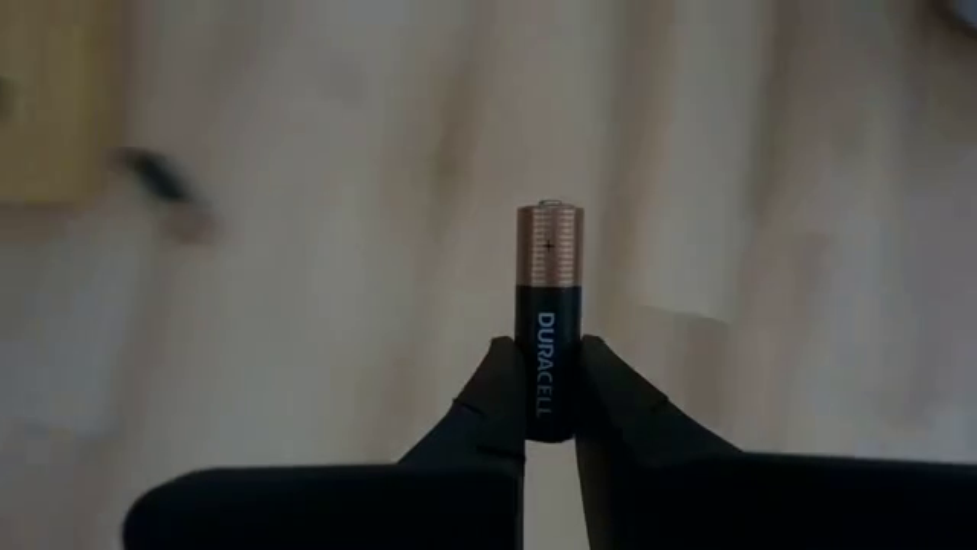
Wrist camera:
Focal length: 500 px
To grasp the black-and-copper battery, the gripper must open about 1.3 centimeters.
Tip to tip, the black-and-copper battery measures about 4.7 centimeters.
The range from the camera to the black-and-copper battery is 10.0 centimeters.
